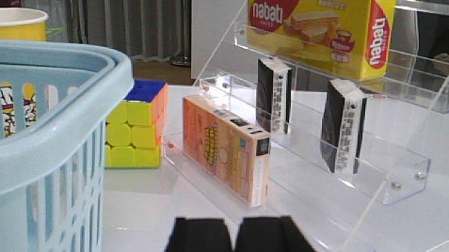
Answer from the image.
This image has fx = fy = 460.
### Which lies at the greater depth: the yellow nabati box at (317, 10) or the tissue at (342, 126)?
The yellow nabati box.

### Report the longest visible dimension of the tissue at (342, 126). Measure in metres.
Around 0.083 m.

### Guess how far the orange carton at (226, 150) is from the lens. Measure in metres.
Around 0.514 m.

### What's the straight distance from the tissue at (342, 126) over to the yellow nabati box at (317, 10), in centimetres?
Around 14.0 cm.

